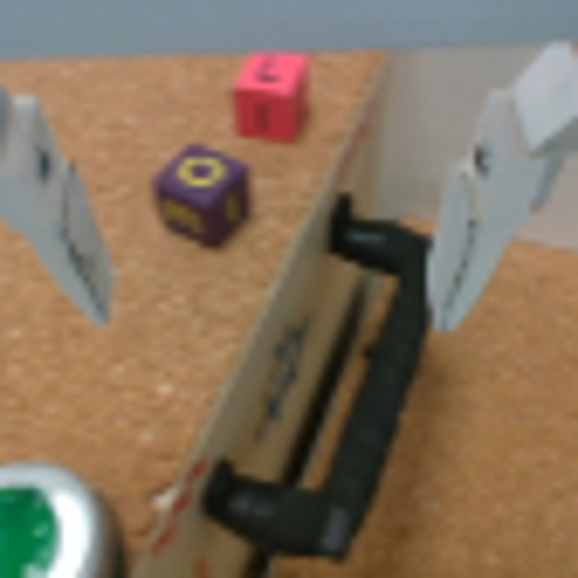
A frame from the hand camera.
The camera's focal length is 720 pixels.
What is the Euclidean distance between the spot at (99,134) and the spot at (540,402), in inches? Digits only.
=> 15.0
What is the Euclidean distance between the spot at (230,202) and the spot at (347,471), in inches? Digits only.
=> 5.9
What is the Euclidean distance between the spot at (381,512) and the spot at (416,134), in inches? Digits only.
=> 12.2
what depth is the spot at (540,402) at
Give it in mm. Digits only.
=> 569
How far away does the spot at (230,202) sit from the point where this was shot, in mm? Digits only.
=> 363
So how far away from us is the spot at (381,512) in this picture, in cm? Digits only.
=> 52.1
